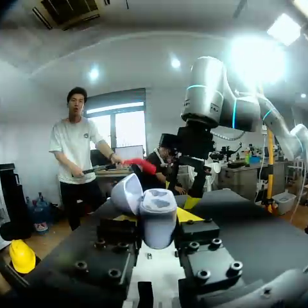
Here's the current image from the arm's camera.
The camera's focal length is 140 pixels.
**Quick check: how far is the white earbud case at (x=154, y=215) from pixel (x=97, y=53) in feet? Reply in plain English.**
Looks like 7.7 ft.

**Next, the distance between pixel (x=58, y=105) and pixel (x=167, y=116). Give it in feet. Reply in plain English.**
I'd say 8.3 ft.

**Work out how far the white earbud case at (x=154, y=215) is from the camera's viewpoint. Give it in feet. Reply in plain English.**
The camera is 0.3 ft from the white earbud case at (x=154, y=215).

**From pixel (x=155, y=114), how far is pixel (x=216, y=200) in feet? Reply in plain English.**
About 8.6 ft apart.

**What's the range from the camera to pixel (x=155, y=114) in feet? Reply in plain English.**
9.6 ft from the camera.

